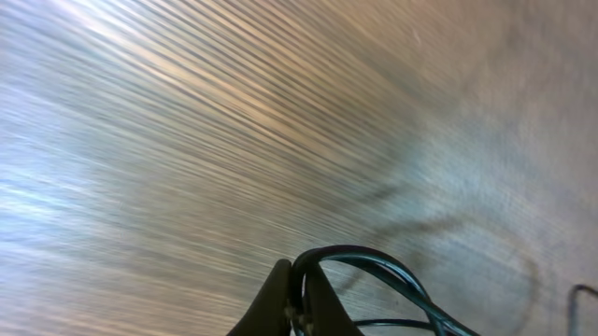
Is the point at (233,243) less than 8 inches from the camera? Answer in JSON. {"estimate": true}
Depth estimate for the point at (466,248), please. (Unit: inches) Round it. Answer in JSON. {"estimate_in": 7}
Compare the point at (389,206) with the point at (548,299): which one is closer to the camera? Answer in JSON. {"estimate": "point at (389,206)"}
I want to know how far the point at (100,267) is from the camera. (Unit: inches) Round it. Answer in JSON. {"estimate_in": 6}
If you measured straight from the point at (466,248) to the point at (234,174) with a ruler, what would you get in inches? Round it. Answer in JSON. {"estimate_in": 6}
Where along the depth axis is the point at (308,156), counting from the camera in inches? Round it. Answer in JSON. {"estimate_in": 6}
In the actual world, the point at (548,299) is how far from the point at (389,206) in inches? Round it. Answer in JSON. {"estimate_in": 6}
